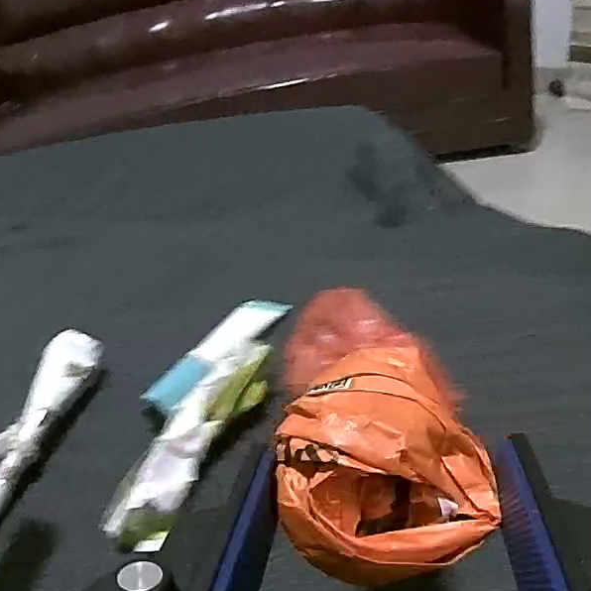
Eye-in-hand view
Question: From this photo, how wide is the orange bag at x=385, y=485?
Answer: 38 mm

